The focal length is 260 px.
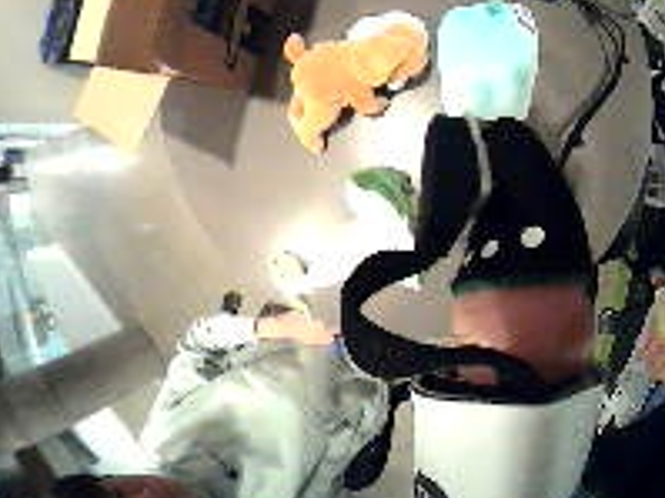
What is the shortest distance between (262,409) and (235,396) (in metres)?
0.061

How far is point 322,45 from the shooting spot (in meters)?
0.222

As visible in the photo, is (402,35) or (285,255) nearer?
(402,35)

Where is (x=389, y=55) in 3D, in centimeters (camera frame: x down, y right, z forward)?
(-17.9, 6.1, 19.9)

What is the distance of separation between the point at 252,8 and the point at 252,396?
685mm

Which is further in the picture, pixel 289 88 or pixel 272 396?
pixel 272 396

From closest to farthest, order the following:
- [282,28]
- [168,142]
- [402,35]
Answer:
[402,35]
[282,28]
[168,142]

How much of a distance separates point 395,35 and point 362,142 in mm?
140

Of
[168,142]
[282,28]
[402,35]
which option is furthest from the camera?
[168,142]

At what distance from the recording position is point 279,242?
400mm

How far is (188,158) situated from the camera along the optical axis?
419 mm

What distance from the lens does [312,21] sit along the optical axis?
10.72 inches

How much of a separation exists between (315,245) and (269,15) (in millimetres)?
366

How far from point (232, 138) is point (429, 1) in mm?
359

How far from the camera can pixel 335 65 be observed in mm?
223

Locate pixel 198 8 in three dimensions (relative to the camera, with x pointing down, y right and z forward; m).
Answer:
(-0.259, -0.144, 0.177)

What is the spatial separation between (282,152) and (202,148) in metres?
0.171

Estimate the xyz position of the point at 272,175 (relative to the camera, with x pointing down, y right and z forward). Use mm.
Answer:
(-109, -89, 369)

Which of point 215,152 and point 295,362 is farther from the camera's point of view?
point 295,362

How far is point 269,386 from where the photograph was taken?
1.685 ft

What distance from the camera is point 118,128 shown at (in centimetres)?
23.1

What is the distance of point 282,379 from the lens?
1.746ft

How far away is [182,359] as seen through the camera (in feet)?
1.841
